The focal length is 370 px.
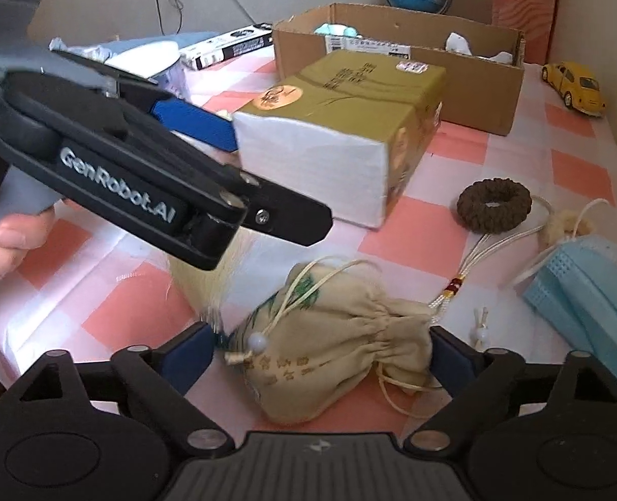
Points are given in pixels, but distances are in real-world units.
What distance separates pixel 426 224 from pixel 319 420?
5.17 inches

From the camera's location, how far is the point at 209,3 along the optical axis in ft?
4.567

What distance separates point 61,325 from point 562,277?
264mm

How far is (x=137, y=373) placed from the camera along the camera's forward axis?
7.7 cm

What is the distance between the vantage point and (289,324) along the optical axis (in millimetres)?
121

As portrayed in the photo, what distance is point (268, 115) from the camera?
203 millimetres

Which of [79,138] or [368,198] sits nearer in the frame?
[79,138]

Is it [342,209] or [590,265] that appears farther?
[342,209]

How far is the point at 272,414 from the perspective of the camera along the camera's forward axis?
0.403ft

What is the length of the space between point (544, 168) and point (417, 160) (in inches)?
4.24

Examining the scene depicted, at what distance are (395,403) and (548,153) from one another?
250 mm

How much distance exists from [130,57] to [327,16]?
9.19 inches

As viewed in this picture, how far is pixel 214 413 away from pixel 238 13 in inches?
65.82

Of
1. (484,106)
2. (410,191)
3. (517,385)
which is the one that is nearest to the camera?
(517,385)

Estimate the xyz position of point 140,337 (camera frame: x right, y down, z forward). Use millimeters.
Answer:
(-86, 45, 178)

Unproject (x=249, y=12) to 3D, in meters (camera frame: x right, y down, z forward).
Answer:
(-0.259, -1.006, 1.370)

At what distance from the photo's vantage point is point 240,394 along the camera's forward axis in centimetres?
15.5

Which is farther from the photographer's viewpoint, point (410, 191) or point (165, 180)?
point (410, 191)

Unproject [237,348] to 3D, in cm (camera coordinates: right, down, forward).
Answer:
(-2.3, 3.2, 12.0)

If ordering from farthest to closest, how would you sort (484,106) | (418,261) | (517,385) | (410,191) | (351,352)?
1. (484,106)
2. (410,191)
3. (418,261)
4. (351,352)
5. (517,385)

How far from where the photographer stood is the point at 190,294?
0.186 meters

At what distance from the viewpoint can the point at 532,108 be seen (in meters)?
0.324

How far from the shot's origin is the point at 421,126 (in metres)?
0.230
